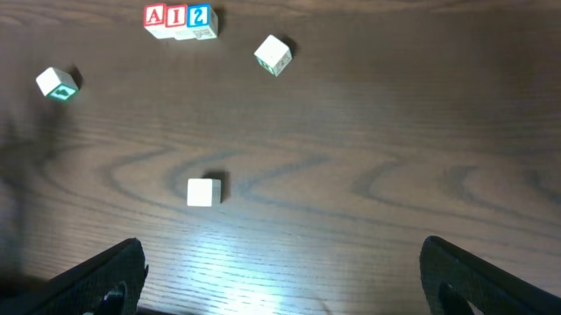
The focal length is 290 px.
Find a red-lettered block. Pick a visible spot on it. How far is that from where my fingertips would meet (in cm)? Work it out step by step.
Where the fingertips would meet: at (277, 260), depth ~ 9.5 cm
Red-lettered block: at (160, 29), depth ~ 36.1 cm
Ahead = object depth - fingertip depth = 36.1 - 9.5 = 26.6 cm
Right of the fingertips ~ -14.9 cm
Down from the fingertips ~ -19.7 cm
Distance = sqrt(ahead**2 + right**2 + down**2) = sqrt(26.6**2 + (-14.9)**2 + (-19.7)**2) = 36.3 cm
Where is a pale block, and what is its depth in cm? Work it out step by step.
Location: (203, 187)
Edge pixels: (187, 192), (220, 192)
Span in the image = 220 - 187 = 33 px
Physical span ~ 3.8 cm
Depth = focal length * physical span / span in the image = 290 * 3.8 / 33 = 33.4 cm
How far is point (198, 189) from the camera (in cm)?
32.0
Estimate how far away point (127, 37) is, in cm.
39.7
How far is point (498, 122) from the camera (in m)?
0.30
